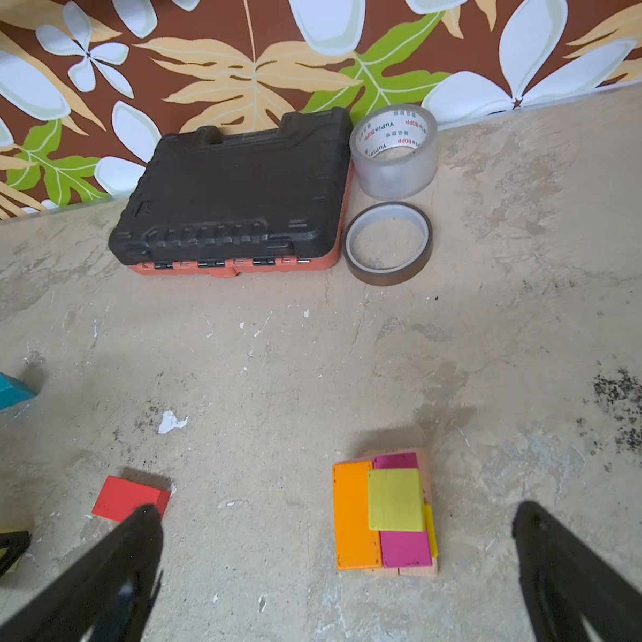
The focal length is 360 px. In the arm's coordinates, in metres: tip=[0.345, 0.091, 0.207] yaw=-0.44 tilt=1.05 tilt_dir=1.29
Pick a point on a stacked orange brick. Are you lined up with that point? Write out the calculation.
Stacked orange brick: pixel (357, 528)
Where the gripper would land if lowered vertically: (395, 545)
Offset right in the picture ≈ -0.023 m
Offset up in the picture ≈ 0.009 m
Picture right, in the arm's axes = (cos(yaw), sin(yaw)) = (cos(-0.44), sin(-0.44)) = (0.905, -0.426)
Picture up, in the arm's axes = (-sin(yaw), cos(yaw)) = (0.426, 0.905)
Move = offset right × picture right + offset up × picture up = -0.023 × (0.905, -0.426) + 0.009 × (0.426, 0.905) = (-0.017, 0.018) m
New position = tip + move = (0.345, 0.091) + (-0.017, 0.018) = (0.328, 0.109) m
Distance to move = √((-0.017)² + 0.018²) = 0.025 m
Lined up (within 0.02 m)? 0.025 ≥ 0.02, so no
